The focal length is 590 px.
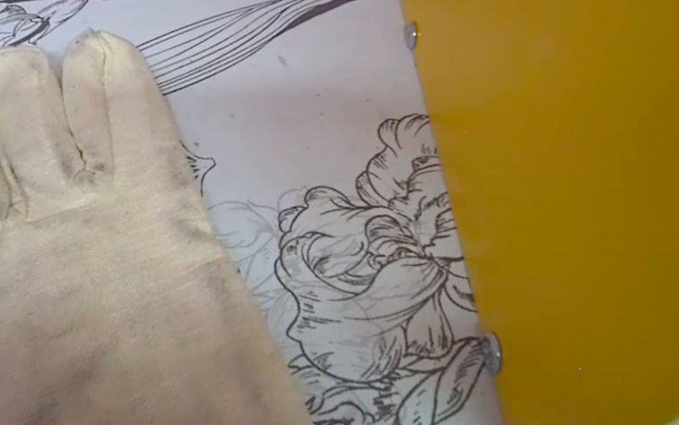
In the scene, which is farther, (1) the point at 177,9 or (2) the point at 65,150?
(1) the point at 177,9

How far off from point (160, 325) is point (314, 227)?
6.4cm

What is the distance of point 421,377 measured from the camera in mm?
190

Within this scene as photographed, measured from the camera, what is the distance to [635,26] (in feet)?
0.405

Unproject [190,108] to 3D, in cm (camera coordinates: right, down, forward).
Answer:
(-6.1, -3.9, 23.1)

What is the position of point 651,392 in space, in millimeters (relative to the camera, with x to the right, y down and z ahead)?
(52, 28, 127)

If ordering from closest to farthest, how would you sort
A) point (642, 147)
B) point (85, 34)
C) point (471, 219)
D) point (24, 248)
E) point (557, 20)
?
point (642, 147) → point (557, 20) → point (24, 248) → point (471, 219) → point (85, 34)

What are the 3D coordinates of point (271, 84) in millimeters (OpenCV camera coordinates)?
(-30, -50, 244)

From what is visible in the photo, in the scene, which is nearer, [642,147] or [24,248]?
[642,147]

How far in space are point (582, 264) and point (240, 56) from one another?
0.157 meters

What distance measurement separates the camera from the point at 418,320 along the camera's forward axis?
19.9cm

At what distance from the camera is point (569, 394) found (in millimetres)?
155

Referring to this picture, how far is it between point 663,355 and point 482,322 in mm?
78

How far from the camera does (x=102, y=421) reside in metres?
0.156

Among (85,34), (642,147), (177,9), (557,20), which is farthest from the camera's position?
(177,9)

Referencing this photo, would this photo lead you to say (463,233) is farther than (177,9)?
No

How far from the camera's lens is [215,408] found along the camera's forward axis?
163 mm

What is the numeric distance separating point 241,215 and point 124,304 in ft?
0.171

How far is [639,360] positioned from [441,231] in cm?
9.2

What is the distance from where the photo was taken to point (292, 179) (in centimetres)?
22.0

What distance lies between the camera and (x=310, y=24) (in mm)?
266

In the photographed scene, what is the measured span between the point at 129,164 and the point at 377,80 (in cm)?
10.9

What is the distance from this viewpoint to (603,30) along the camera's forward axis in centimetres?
13.2
